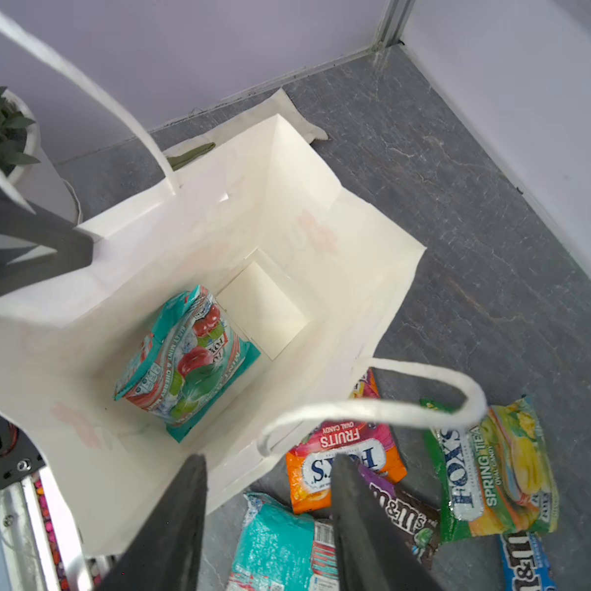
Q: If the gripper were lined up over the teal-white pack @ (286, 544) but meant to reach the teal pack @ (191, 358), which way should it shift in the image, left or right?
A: left
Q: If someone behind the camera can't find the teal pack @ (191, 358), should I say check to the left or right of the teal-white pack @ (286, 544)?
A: left
